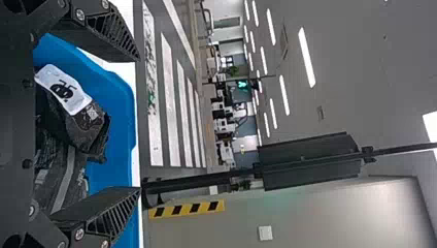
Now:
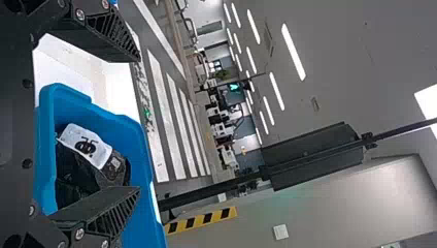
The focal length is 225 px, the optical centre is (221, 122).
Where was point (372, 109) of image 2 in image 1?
[377, 125]
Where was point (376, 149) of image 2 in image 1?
[374, 165]
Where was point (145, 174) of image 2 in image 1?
[128, 140]
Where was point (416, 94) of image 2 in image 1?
[425, 116]
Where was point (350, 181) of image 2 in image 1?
[343, 193]
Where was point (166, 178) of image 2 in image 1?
[160, 163]
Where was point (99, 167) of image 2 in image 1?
[71, 113]
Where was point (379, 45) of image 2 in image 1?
[395, 62]
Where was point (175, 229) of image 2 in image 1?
[161, 214]
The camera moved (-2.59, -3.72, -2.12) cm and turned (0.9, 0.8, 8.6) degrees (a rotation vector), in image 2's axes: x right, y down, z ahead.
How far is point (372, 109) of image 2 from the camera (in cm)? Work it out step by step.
In image 1: (377, 125)
Lens distortion: small
Without the rotation = (377, 125) rotated by (-0.9, -0.8, -8.6) degrees = (371, 106)
Shift in y = 106 - 109 = -3 px, too small to triangulate
Depth by eye ≈ 276.2 cm
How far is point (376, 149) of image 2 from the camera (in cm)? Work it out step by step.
In image 1: (374, 165)
Lens distortion: small
Without the rotation = (374, 165) rotated by (-0.9, -0.8, -8.6) degrees = (375, 145)
Shift in y = 145 - 149 = -4 px, too small to triangulate
Depth by eye ≈ 283.2 cm
